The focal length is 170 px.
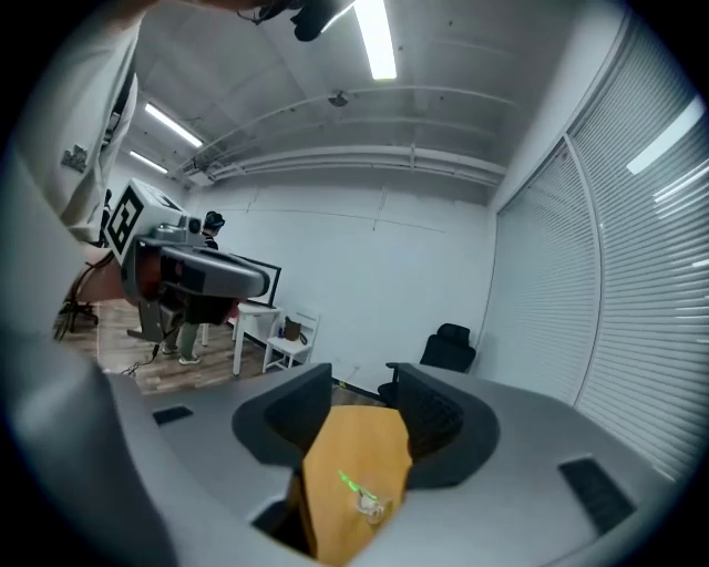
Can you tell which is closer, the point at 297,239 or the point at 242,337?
the point at 242,337

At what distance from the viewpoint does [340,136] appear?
2.140 metres

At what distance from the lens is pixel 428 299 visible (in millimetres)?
1765

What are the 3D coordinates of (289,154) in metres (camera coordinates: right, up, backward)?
(-0.927, 1.723, -1.868)

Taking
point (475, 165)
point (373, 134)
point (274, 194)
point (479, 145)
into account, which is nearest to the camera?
point (475, 165)

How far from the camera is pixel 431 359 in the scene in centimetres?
153.8

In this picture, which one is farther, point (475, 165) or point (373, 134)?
point (373, 134)

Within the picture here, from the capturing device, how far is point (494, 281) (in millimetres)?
1313

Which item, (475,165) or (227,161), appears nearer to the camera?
(475,165)

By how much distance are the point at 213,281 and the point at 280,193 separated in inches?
122.59

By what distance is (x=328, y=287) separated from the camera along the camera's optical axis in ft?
6.831

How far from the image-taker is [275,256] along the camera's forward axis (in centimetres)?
236.1

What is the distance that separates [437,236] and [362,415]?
1.880 meters

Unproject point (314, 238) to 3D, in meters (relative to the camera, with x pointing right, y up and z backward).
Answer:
(-0.603, 0.585, -2.229)

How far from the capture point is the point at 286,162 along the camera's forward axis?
6.567 ft

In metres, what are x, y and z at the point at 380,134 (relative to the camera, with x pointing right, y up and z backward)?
(0.330, 2.146, -1.981)

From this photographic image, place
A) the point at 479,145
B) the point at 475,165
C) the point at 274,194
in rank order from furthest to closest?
the point at 274,194, the point at 479,145, the point at 475,165

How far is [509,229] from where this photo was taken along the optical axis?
1.164 metres

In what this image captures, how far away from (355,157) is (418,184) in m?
0.890

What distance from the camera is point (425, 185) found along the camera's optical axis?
1952 mm

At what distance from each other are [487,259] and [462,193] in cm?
95.7

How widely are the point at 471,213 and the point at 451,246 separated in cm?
53.5

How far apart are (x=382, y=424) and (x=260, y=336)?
7.638ft
